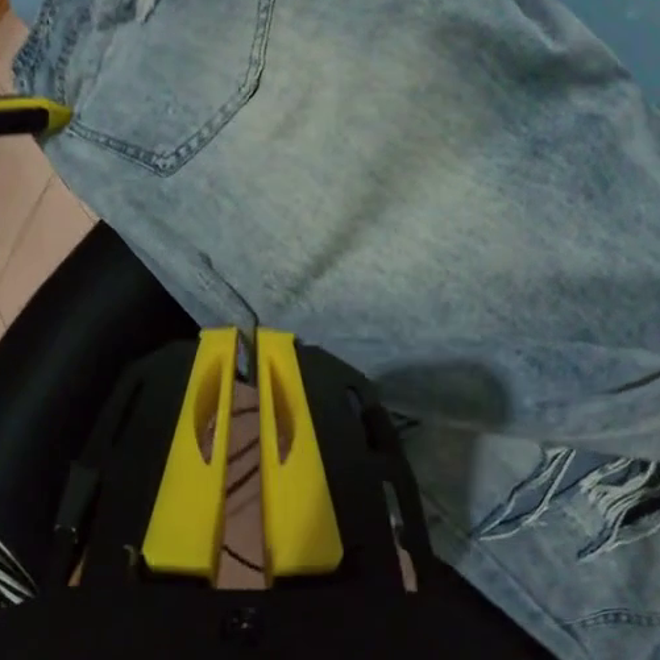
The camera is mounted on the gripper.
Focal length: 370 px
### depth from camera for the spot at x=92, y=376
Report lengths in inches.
9.0

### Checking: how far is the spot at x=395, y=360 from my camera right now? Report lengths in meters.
0.209

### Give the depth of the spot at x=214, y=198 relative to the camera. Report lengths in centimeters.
21.9

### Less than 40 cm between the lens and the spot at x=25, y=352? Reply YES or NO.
YES

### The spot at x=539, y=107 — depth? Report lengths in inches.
6.4

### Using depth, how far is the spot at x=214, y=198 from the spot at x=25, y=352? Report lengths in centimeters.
18.4

